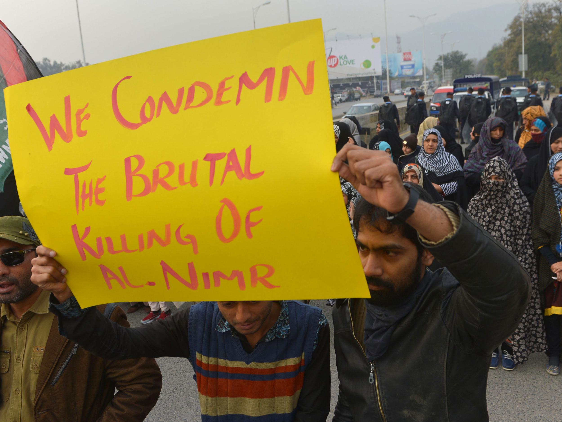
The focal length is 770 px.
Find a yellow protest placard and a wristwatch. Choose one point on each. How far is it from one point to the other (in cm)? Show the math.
Yellow protest placard: pixel (190, 171), depth ≈ 144.4 cm
Wristwatch: pixel (406, 207), depth ≈ 132.4 cm
Gap across the image ≈ 39.5 cm
Depth gap = 144.4 - 132.4 = 12.0 cm
Distance = √(gap across the image² + depth gap²) = √(39.5² + 12.0²) = 41.3 cm
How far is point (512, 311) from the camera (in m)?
1.37
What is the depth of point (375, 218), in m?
1.55
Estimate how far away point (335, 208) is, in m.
1.36
